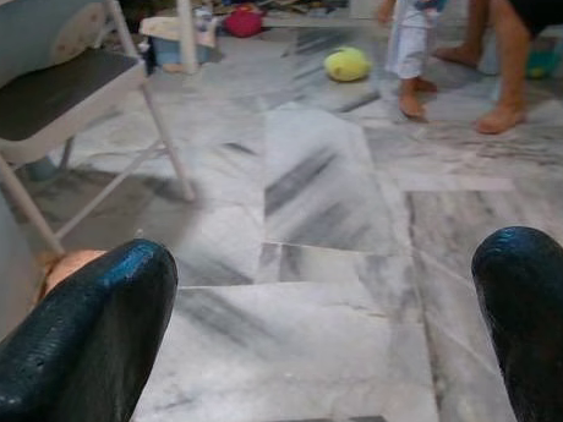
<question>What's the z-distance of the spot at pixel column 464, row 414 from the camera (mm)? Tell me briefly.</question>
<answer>Around 856 mm.</answer>
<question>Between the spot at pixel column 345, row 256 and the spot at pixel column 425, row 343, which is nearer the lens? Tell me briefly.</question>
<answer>Looks like the spot at pixel column 425, row 343.</answer>
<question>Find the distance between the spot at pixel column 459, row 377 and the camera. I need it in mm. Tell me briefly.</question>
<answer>Somewhere near 911 mm.</answer>
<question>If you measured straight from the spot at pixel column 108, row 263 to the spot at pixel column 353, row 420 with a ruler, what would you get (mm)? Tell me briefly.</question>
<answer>Straight line: 857 mm.</answer>
